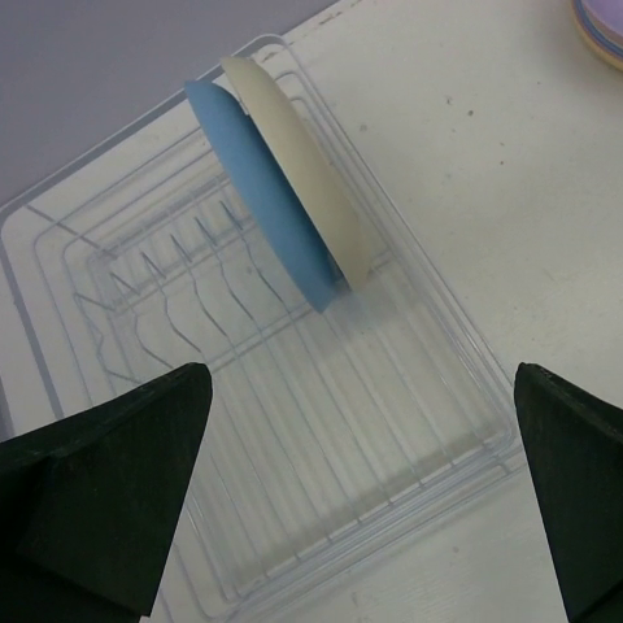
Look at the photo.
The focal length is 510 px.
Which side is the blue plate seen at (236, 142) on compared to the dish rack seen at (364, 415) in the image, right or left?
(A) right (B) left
(B)

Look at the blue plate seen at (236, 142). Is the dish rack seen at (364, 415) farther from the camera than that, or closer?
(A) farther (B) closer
(A)

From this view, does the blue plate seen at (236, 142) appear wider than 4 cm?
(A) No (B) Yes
(A)

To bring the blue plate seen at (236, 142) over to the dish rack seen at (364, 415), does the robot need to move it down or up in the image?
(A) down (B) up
(A)

